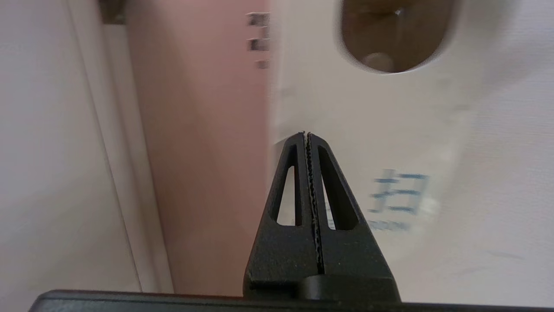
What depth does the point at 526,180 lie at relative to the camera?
0.574ft

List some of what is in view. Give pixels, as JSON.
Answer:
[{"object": "sign", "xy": [389, 129]}]

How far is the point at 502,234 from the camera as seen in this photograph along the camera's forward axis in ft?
0.641
